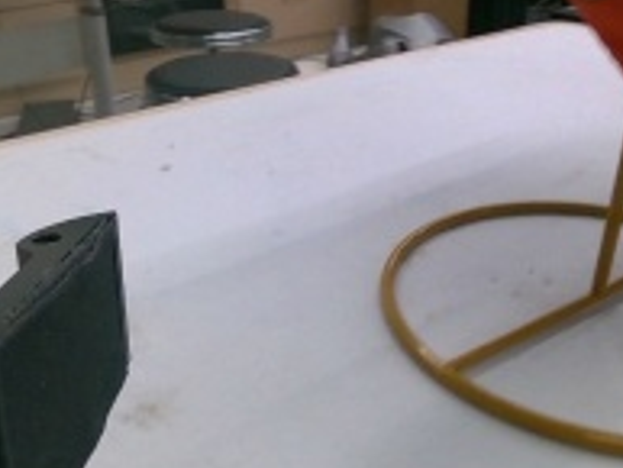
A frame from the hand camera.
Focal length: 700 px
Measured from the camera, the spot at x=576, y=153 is 39 centimeters away.
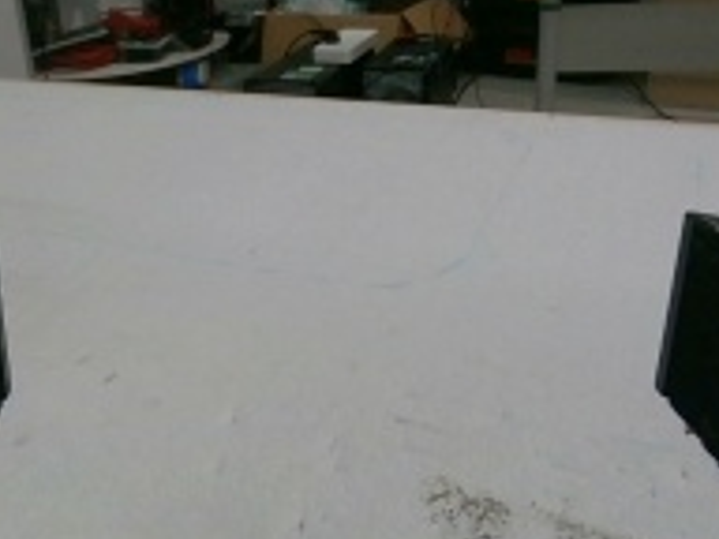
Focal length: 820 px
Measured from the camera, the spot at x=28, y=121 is 47 centimeters away.
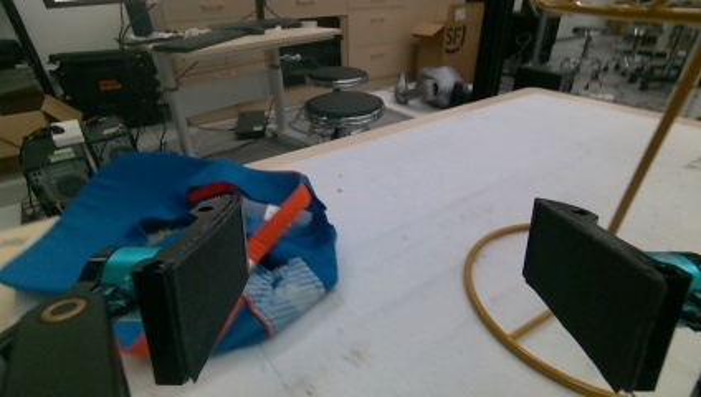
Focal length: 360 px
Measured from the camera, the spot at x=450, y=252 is 29 centimeters away.
